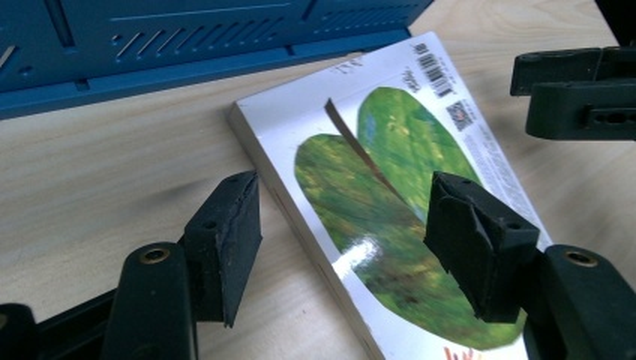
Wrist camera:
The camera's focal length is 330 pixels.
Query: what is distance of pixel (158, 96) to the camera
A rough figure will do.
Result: 12 cm
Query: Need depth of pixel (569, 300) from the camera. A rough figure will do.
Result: 5 cm
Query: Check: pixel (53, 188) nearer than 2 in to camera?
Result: No
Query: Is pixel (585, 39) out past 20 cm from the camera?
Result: Yes
